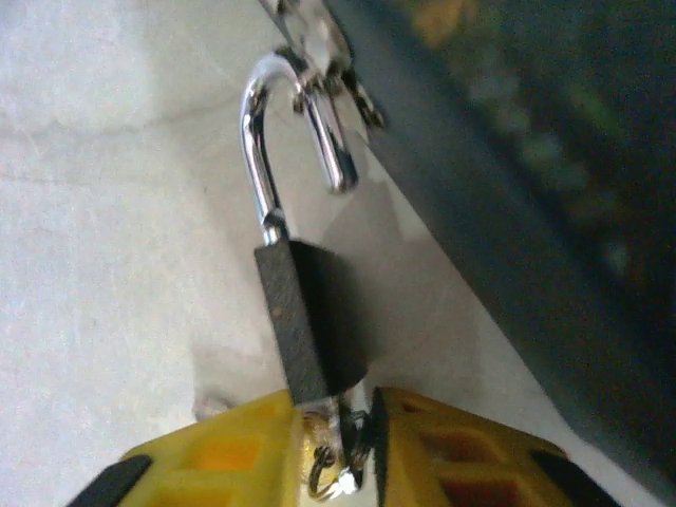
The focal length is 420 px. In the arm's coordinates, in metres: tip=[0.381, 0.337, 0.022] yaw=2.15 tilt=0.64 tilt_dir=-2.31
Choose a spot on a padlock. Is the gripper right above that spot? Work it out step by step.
Padlock: pixel (303, 277)
Spot straight below the gripper: (339, 411)
Error right in the picture ≈ -0.001 m
Error up in the picture ≈ 0.027 m
Picture right, in the arm's axes = (cos(yaw), sin(yaw)) = (cos(2.15), sin(2.15)) = (-0.547, 0.837)
Picture up, in the arm's axes = (-sin(yaw), cos(yaw)) = (-0.837, -0.547)
Move = error right × picture right + error up × picture up = -0.001 × (-0.547, 0.837) + 0.027 × (-0.837, -0.547) = (-0.022, -0.016) m
Goal = tip + move = (0.381, 0.337) + (-0.022, -0.016) = (0.359, 0.321) m
Length of the move = √((-0.022)² + (-0.016)²) = 0.027 m
Lined up (within 0.02 m)? 0.027 ≥ 0.02, so no
